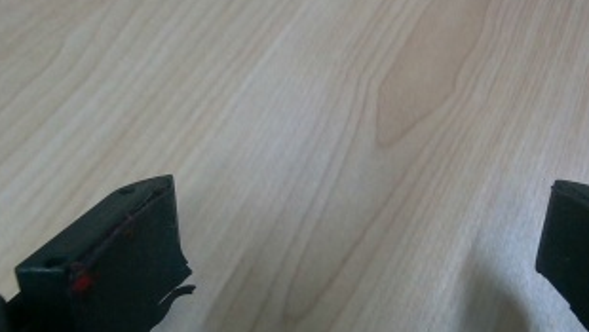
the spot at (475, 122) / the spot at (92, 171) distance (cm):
12.4
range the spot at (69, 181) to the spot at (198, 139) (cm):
4.2
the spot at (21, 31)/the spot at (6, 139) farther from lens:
spot at (21, 31)
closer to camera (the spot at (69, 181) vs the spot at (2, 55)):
spot at (69, 181)
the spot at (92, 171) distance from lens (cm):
13.6
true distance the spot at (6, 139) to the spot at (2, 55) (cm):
4.3
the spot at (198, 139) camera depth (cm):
13.8
